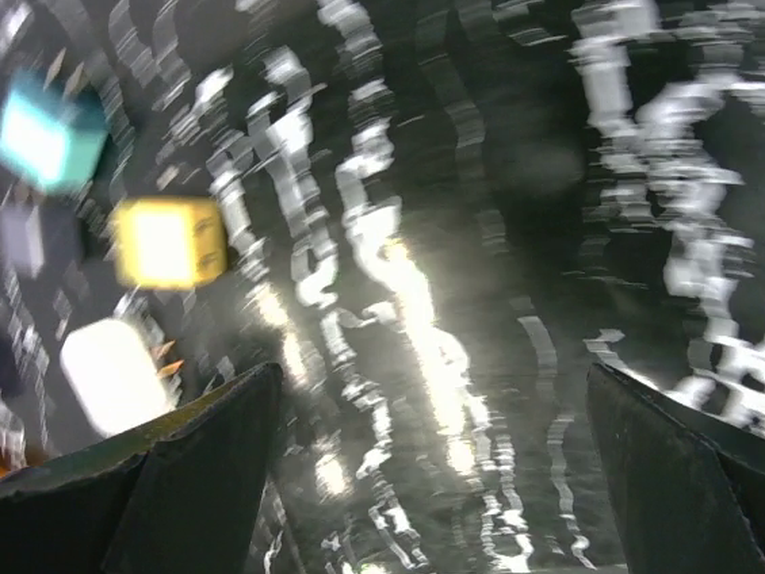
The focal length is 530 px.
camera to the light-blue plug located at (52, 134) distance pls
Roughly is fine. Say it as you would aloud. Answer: twenty-seven centimetres
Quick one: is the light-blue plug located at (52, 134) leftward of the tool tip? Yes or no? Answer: yes
